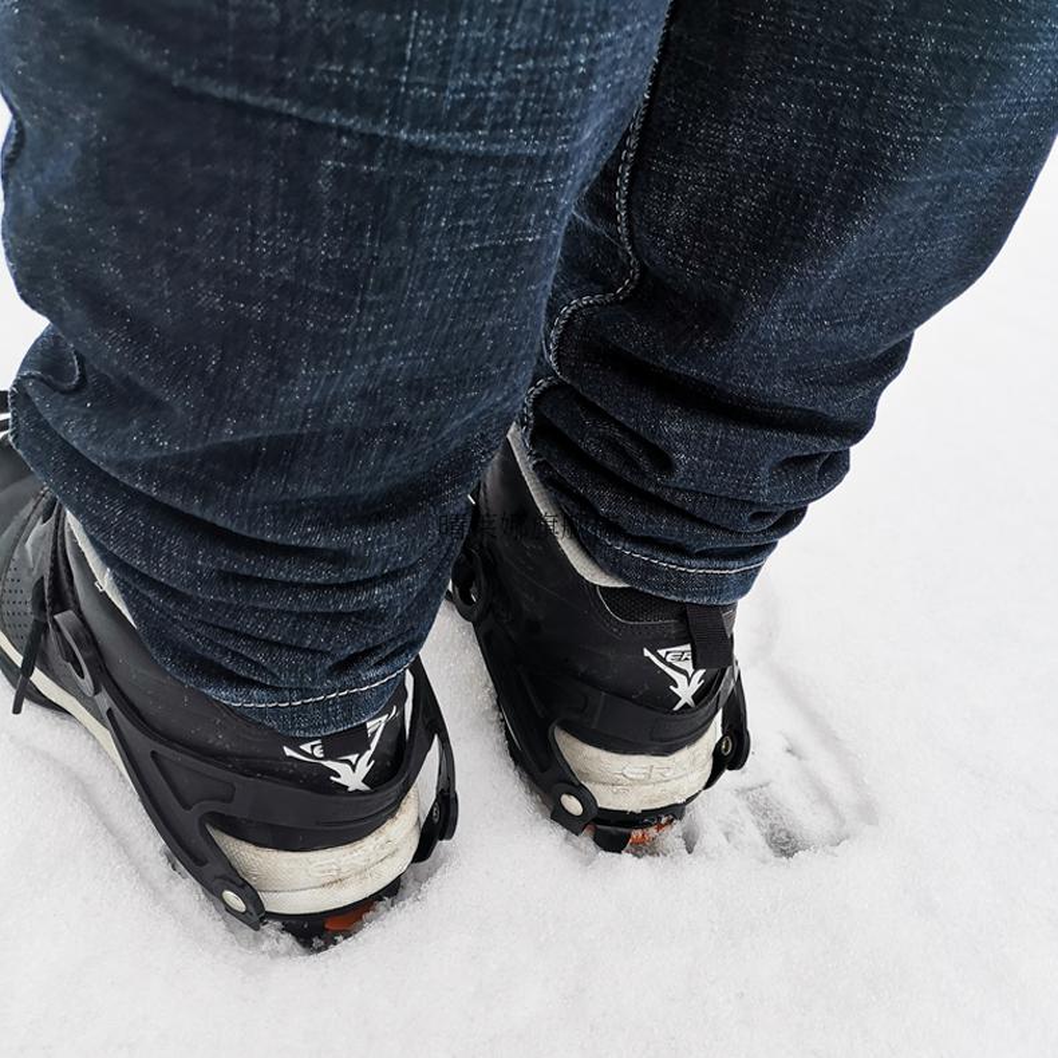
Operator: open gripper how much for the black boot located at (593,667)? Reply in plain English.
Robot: Looks like 11.7 cm.
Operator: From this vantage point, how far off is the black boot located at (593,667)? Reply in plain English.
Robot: Roughly 66.7 cm.
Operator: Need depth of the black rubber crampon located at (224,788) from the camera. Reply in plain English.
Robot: Roughly 60.3 cm.
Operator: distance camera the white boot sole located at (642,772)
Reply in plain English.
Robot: 67.0 cm from the camera.
